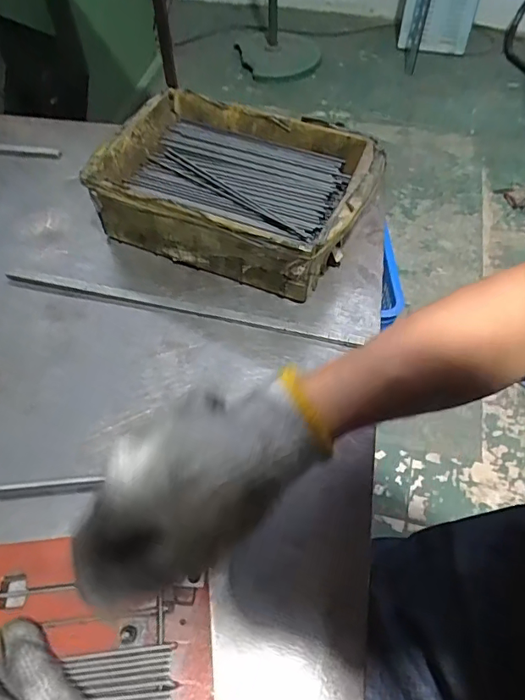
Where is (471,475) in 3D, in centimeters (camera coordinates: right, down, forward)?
(45.9, 27.6, 109.7)

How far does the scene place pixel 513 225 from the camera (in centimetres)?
152.4

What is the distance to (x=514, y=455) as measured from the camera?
3.694 ft

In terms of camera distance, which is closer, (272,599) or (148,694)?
(148,694)

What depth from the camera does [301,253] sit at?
410 millimetres

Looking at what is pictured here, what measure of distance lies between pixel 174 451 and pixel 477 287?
0.215 m

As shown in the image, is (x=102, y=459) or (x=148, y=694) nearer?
(x=148, y=694)

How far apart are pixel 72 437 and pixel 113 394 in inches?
1.86

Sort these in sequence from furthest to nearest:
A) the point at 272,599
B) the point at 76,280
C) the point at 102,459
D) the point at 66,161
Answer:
1. the point at 66,161
2. the point at 76,280
3. the point at 102,459
4. the point at 272,599

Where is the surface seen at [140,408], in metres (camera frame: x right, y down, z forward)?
(-0.099, 0.047, 0.406)

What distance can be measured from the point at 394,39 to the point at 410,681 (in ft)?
8.360

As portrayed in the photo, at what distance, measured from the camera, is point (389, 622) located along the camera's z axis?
43.4 cm

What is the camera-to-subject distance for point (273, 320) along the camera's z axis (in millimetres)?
454

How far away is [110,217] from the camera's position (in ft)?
1.596

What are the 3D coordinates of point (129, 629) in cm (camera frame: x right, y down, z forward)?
(-8.2, 17.2, 30.7)

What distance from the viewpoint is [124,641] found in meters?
0.303

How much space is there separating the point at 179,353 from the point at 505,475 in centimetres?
94.3

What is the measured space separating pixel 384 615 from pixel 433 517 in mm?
685

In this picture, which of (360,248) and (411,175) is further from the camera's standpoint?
(411,175)

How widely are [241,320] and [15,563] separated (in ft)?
0.831

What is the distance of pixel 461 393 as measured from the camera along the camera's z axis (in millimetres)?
312

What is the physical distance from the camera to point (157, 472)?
23.0 centimetres

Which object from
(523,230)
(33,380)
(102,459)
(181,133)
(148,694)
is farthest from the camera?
(523,230)
